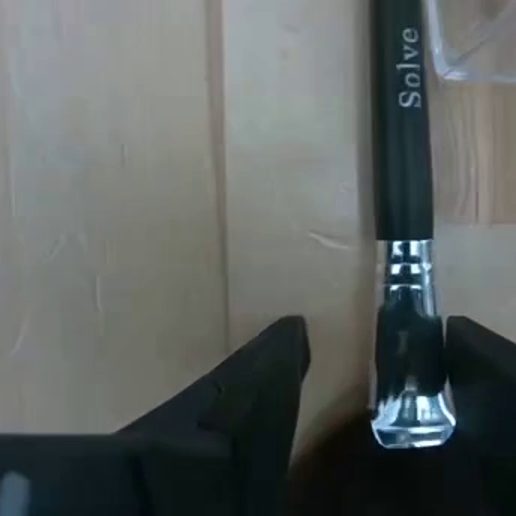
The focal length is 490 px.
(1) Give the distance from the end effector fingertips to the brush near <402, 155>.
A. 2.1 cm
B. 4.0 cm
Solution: B
